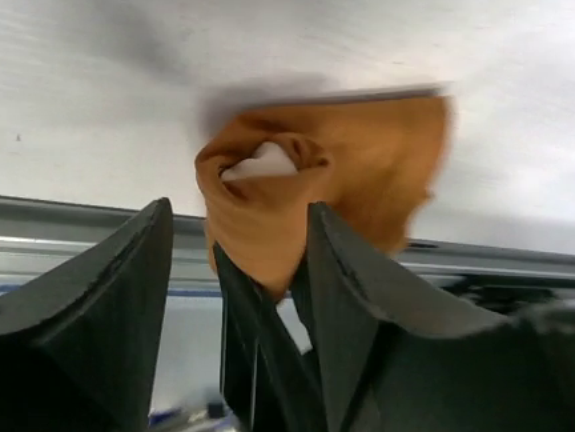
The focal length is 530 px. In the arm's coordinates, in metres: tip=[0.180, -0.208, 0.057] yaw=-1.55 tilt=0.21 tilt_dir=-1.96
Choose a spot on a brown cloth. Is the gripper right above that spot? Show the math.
Brown cloth: pixel (364, 155)
Going straight down, the gripper lands at: (218, 79)
Offset right in the picture ≈ 0.054 m
Offset up in the picture ≈ -0.043 m
Picture right, in the arm's axes = (cos(yaw), sin(yaw)) = (cos(-1.55), sin(-1.55)) = (0.021, -1.000)
Picture up, in the arm's axes = (-sin(yaw), cos(yaw)) = (1.000, 0.021)
Move = offset right × picture right + offset up × picture up = 0.054 × (0.021, -1.000) + (-0.043) × (1.000, 0.021) = (-0.042, -0.055) m
Goal = tip + move = (0.180, -0.208) + (-0.042, -0.055) = (0.138, -0.263) m
Length of the move = √((-0.042)² + (-0.055)²) = 0.069 m
Lined up (within 0.02 m)? 0.069 ≥ 0.02, so no
